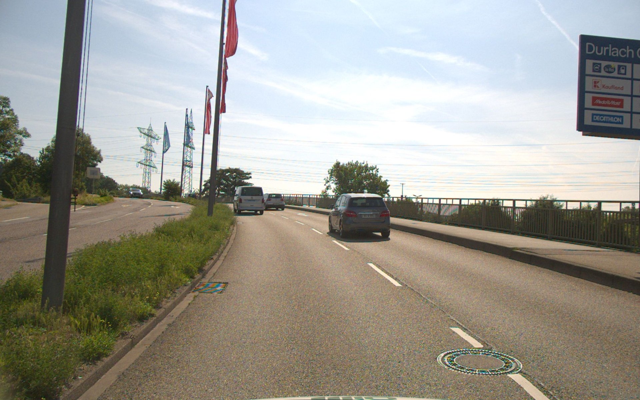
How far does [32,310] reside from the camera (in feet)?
18.8

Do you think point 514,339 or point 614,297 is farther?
point 614,297

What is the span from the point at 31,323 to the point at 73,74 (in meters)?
2.48

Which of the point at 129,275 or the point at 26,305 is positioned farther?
the point at 129,275

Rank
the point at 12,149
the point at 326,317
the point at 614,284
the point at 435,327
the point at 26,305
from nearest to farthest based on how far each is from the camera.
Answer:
the point at 26,305, the point at 435,327, the point at 326,317, the point at 614,284, the point at 12,149

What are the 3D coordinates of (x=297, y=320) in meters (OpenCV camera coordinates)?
(-0.34, 1.44, 6.60)

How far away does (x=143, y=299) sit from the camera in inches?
270

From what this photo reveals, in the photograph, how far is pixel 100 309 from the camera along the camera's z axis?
5601mm

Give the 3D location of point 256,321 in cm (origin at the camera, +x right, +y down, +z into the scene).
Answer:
(-86, 149, 675)

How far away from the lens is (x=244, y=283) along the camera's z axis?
9634 mm

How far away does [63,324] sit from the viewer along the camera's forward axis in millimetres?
5142

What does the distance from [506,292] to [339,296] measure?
2.70 m

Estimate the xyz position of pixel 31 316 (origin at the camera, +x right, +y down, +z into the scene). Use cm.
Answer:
(-259, 101, 474)

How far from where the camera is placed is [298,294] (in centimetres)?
855

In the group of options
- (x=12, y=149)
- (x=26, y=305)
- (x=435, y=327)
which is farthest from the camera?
(x=12, y=149)

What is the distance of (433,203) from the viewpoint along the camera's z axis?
2777 cm

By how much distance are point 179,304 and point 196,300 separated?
1.23 feet

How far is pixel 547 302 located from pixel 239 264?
6.89 metres

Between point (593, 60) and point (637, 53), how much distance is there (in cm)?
101

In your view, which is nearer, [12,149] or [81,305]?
[81,305]

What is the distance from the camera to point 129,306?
569 centimetres

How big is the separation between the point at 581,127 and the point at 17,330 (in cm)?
1091

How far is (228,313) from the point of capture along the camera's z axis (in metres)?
7.23
